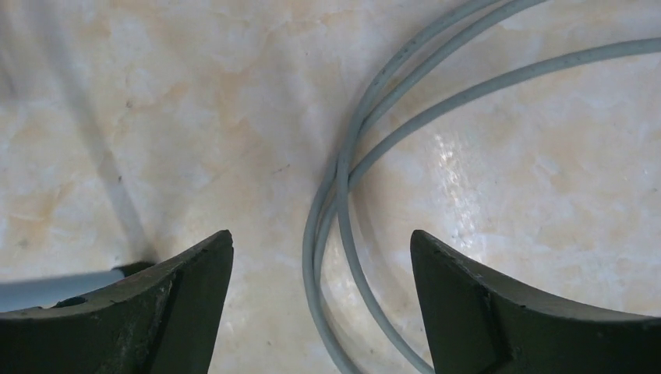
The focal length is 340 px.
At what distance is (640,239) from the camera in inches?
7.71

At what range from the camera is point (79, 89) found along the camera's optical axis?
0.673ft

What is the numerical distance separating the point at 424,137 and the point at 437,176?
2.4 centimetres

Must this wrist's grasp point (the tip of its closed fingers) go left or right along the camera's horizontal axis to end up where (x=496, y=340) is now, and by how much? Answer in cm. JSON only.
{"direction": "right", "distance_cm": 4.0}

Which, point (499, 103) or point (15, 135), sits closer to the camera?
point (499, 103)

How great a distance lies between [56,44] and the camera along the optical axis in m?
0.201

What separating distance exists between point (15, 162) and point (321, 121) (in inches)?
7.98

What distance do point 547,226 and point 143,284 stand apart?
0.689ft

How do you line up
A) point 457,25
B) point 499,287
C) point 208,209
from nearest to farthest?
point 499,287
point 457,25
point 208,209

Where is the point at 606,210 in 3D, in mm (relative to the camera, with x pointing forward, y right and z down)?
(194, 161, 13)

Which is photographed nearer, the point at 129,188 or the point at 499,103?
the point at 499,103

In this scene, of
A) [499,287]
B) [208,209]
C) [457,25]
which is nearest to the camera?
[499,287]

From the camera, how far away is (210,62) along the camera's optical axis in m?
0.196

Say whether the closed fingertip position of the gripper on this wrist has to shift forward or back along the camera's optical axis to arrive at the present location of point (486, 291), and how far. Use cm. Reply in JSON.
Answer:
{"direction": "back", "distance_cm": 6.9}

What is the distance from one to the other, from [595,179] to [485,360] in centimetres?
16.9

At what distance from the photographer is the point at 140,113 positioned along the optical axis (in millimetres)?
205

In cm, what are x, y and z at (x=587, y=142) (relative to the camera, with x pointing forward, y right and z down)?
(18.8, 14.5, -2.7)

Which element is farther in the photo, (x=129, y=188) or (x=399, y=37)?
(x=129, y=188)

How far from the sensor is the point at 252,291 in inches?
8.72

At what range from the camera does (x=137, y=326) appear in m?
0.073

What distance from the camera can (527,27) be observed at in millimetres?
180

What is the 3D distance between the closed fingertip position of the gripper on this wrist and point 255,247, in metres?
0.082

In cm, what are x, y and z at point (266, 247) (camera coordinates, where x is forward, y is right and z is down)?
(21.5, -4.1, 3.7)

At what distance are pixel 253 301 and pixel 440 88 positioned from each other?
177mm

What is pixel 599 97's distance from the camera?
0.184 metres

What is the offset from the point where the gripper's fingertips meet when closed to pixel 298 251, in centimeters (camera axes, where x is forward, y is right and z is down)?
(6.5, -1.7, 1.9)

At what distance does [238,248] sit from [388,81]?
13.8 centimetres
